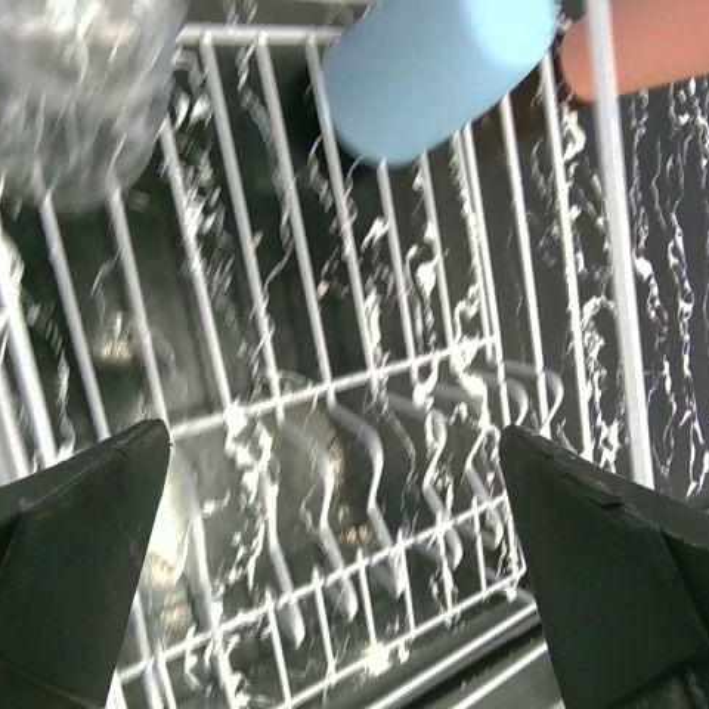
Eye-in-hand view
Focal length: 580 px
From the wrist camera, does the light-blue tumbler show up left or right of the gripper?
right

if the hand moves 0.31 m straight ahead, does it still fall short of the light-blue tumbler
No.

